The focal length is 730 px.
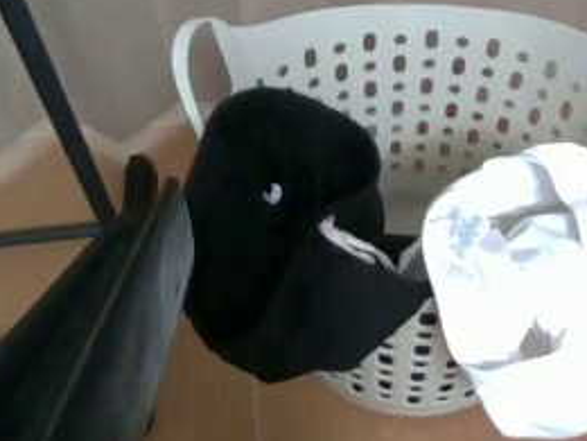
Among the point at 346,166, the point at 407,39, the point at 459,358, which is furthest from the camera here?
the point at 407,39

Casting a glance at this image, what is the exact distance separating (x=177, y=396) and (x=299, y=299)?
0.422 metres

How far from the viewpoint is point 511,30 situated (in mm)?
784

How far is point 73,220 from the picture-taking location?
1.067m

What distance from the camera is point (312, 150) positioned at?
63.0 centimetres

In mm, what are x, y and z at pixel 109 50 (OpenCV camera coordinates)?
(-229, -215, 991)

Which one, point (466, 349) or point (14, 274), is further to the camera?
point (14, 274)

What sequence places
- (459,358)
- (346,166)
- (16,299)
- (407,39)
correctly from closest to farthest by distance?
1. (459,358)
2. (346,166)
3. (407,39)
4. (16,299)

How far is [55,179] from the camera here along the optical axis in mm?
1118

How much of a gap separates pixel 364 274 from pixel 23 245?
2.080 ft

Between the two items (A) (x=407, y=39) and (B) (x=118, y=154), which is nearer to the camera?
(A) (x=407, y=39)

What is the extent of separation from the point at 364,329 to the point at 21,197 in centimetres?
71.6

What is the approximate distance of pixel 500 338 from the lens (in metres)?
0.533

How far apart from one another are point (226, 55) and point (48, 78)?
0.524 ft

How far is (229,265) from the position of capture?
570 mm

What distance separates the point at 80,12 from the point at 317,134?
0.447m

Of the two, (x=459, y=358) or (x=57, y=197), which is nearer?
(x=459, y=358)

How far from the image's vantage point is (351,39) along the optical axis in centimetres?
81.6

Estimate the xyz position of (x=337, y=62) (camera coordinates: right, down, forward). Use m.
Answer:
(0.052, -0.175, 0.826)

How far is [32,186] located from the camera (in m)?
1.111

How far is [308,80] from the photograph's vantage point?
2.695 ft

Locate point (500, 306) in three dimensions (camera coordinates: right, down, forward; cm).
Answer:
(15.6, 6.5, 53.8)

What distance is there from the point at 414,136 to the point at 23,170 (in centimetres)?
57.6
